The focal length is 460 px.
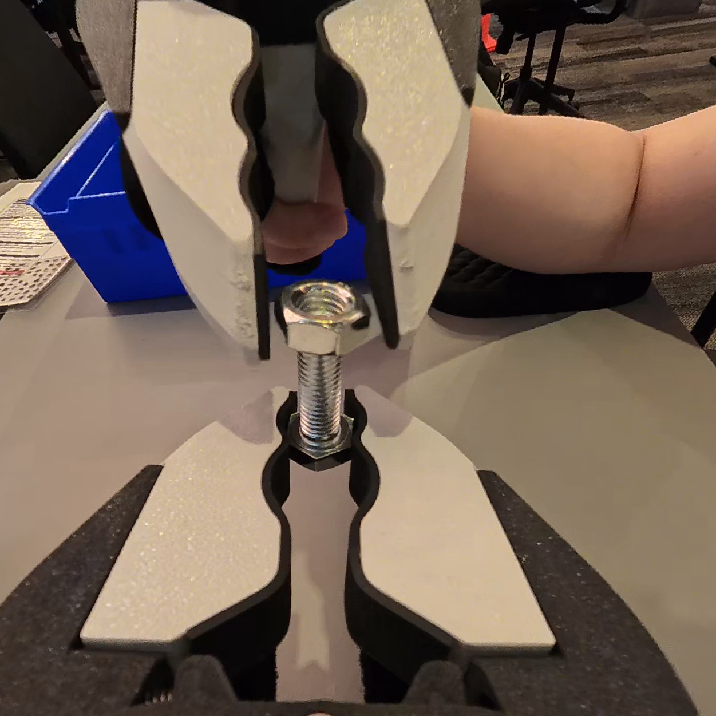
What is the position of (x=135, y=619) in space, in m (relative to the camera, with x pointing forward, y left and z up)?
(0.058, 0.032, -0.037)

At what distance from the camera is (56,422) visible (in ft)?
1.06

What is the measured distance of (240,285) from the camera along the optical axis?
87 mm

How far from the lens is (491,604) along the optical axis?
66 millimetres

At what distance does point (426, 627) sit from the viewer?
61 millimetres

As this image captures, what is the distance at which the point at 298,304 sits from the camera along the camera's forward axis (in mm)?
91

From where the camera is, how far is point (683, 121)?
0.32m

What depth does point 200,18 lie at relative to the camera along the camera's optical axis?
0.385 ft

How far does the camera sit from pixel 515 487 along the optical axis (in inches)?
10.63

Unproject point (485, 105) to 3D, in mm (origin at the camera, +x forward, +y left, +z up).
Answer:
(781, -185, 368)

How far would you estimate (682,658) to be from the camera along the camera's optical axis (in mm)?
202
